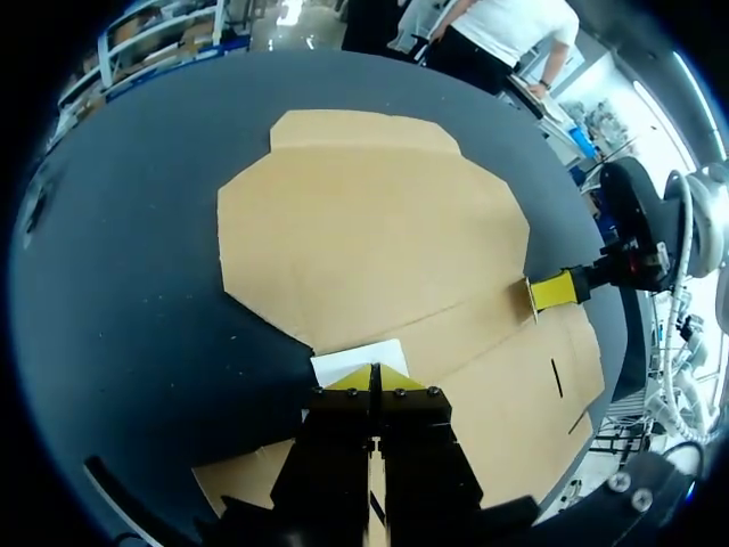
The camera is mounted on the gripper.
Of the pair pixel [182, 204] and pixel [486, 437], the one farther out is pixel [486, 437].
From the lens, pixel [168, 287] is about 4 inches away.
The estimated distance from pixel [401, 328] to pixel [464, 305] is 2 inches.
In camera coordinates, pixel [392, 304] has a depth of 5 inches.
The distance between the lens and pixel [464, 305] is 6 inches.
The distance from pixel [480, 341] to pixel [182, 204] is 9 inches.
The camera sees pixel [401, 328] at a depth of 5 inches.
